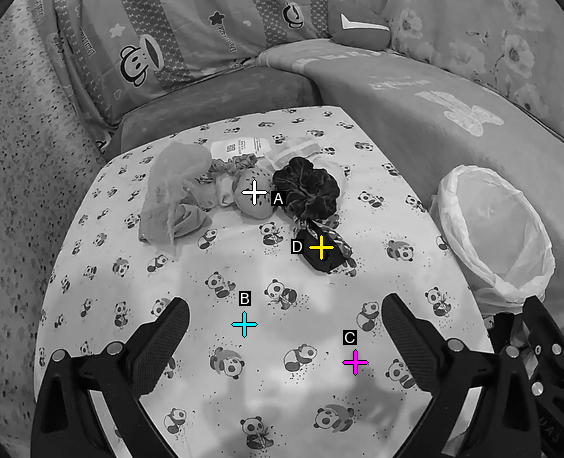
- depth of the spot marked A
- 0.289 metres.
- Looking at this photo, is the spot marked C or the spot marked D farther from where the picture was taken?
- The spot marked D.
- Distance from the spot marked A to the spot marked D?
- 0.112 metres.
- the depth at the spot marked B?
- 0.228 metres.
